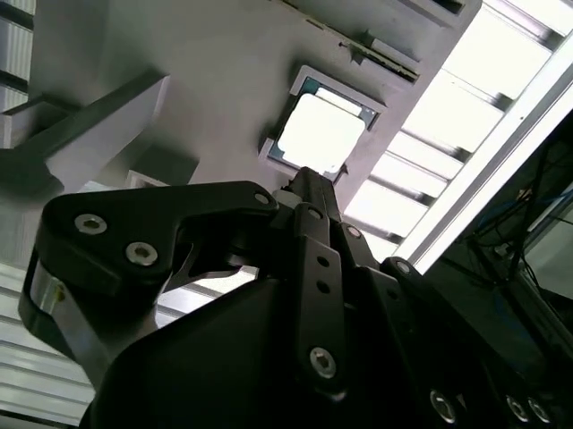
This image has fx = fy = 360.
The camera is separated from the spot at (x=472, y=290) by 1430 mm.
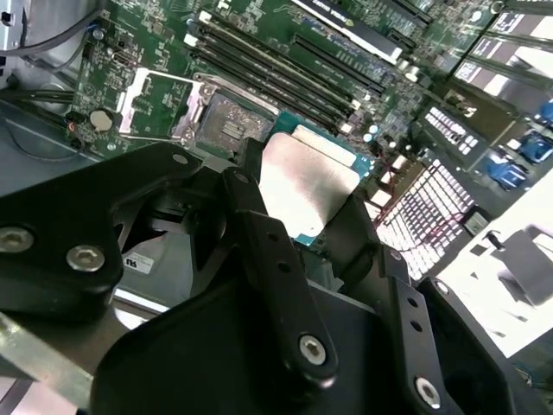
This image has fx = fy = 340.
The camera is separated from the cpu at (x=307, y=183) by 152 mm.
